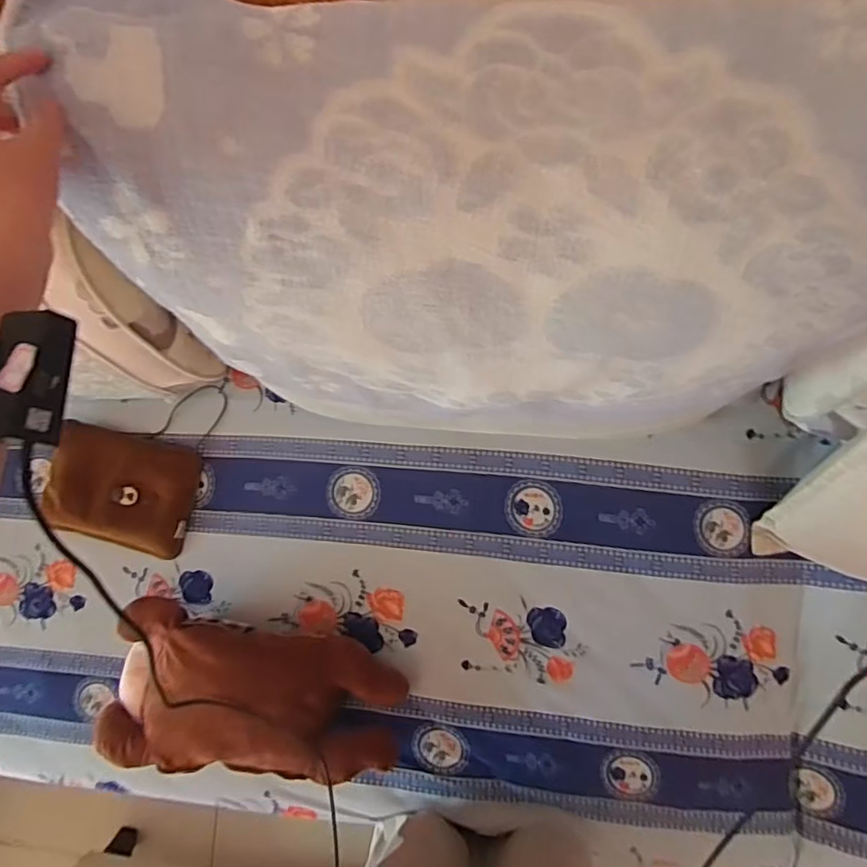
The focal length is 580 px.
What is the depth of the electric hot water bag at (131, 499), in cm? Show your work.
Opposite edges: (50, 466), (194, 508)
Real size ~ 24.5 cm
Size in the image = sqrt((194 - 50)**2 + (508 - 466)**2) = 150 px
Distance from the camera = focal length * real size / size in the image = 580 * 24.5 / 150 = 94.7 cm
